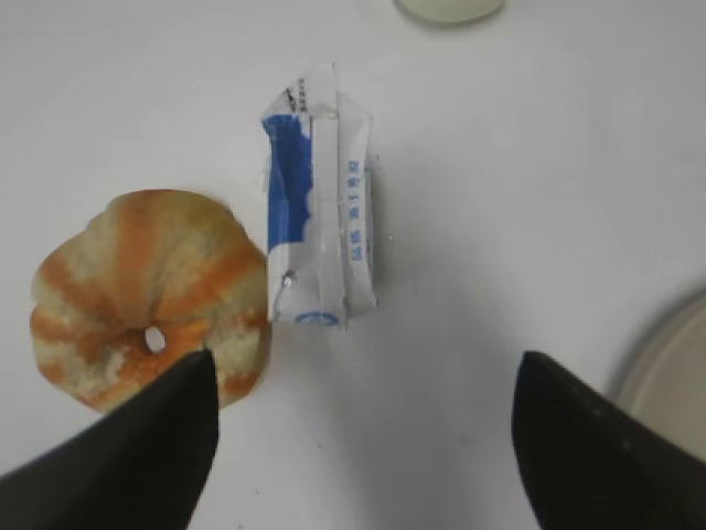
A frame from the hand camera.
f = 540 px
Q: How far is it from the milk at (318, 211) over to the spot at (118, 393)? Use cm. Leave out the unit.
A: 14.0
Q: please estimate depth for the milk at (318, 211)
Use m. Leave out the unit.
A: 0.158
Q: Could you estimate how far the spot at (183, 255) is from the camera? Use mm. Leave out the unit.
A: 212
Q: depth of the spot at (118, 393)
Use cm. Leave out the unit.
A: 23.5
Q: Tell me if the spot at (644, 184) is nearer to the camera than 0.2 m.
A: no
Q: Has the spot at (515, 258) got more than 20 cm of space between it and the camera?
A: yes
